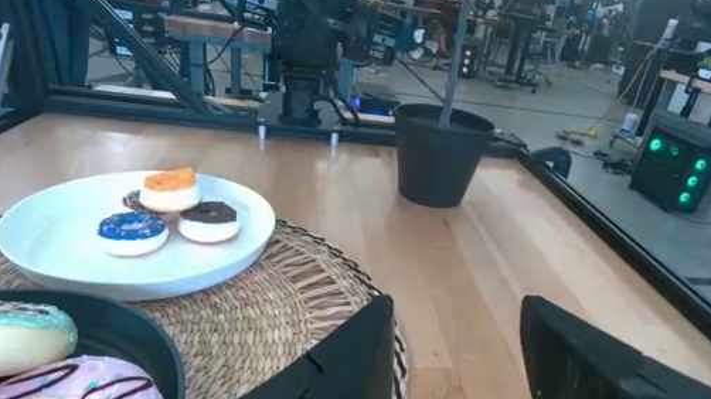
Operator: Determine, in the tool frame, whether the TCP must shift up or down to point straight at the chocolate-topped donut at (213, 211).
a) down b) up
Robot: a
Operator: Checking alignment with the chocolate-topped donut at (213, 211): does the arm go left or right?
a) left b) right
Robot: a
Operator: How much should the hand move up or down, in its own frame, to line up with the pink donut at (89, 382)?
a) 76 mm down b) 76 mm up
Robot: a
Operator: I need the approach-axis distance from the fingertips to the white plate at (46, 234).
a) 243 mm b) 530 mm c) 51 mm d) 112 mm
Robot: a
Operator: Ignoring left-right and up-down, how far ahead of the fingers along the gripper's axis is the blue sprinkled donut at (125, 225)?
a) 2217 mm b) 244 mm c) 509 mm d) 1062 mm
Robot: b
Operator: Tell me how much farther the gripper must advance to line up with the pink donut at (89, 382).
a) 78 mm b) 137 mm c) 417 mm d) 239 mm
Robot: a
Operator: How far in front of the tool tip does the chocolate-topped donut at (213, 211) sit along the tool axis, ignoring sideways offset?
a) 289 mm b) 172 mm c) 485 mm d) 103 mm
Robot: a
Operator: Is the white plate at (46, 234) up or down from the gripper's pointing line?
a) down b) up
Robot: a
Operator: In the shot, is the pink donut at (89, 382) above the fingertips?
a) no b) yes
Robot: a
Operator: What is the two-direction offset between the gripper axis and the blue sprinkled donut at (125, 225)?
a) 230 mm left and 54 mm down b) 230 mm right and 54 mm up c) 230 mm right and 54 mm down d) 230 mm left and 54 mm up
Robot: a
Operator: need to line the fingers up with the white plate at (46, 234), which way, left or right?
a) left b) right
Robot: a
